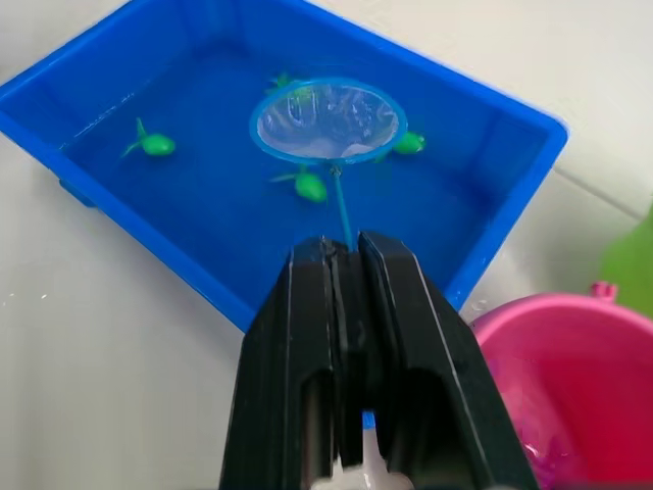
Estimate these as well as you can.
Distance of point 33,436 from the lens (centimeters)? 22.8 centimetres
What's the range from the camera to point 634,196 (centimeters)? 27.7 centimetres
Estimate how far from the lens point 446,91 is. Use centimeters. 24.0 centimetres
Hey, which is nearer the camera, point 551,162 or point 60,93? point 551,162
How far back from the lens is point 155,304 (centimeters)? 25.7 centimetres
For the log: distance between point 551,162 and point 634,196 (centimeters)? 11.8 centimetres
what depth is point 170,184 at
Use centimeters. 27.3 centimetres
